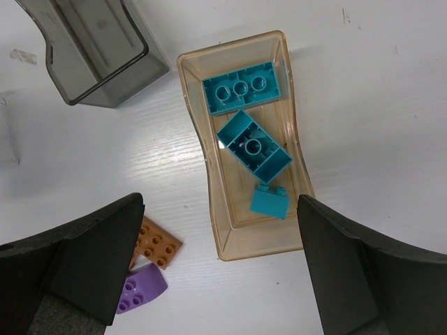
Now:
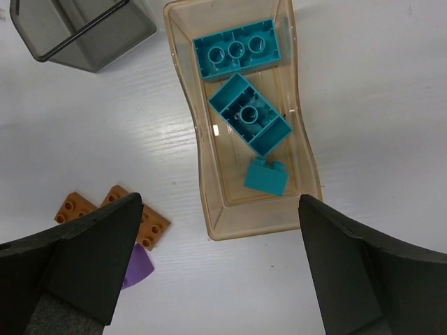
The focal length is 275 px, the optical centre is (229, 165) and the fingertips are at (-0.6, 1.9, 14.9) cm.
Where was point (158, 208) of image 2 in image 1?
[171, 230]
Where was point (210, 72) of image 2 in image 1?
[218, 108]
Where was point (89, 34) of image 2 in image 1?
[112, 80]
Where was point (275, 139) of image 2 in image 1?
[277, 167]
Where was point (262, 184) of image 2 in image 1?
[266, 208]
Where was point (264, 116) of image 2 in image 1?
[267, 146]
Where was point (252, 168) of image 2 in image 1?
[257, 194]
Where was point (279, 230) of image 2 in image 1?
[284, 251]
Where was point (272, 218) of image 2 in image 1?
[276, 240]
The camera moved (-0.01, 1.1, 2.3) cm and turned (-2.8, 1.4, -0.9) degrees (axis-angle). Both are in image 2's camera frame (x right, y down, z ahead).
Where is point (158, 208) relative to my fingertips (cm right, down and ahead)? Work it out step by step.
Same point in image 1: (171, 230)
Lens distortion: small
Without the rotation = (171, 230) rotated by (2.8, -1.4, 0.9) degrees = (164, 215)
Disparity in y = 215 - 208 = 7 px, too small to triangulate
Depth: about 25.7 cm
Right of the camera = (x - centre x) * depth / focal length = (158 - 229) * 25.7 / 275 = -6.6 cm
Down from the camera = (y - centre y) * depth / focal length = (208 - 165) * 25.7 / 275 = 4.0 cm
Offset = (right, down, depth) - fingertips = (-6.6, 4.0, 25.7) - (-0.6, 1.9, 14.9) = (-6.0, 2.1, 10.8) cm
If I closed now, would that point be between the fingertips? no
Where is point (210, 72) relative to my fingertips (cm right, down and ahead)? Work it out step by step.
Same point in image 1: (218, 108)
Lens distortion: small
Without the rotation = (218, 108) rotated by (2.8, -1.4, 0.9) degrees = (212, 94)
Disparity in y = 94 - 72 = 22 px
Pixels from centre = 94 - 165 = -71 px
Depth = (focal length * move down - pixels from centre * move ahead) / disparity = (275 * 1.1 - (-71) * 2.3) / 22 = (302.5 - (-163.3)) / 22 = 465.8 / 22 = 21.2 cm
Right of the camera = (x - centre x) * depth / focal length = (210 - 229) * 21.2 / 275 = -1.5 cm
Down from the camera = (y - centre y) * depth / focal length = (72 - 165) * 21.2 / 275 = -7.2 cm
Offset = (right, down, depth) - fingertips = (-1.5, -7.2, 21.2) - (-0.6, 1.9, 14.9) = (-0.9, -9.1, 6.3) cm
If I closed now, would that point be between the fingertips? no
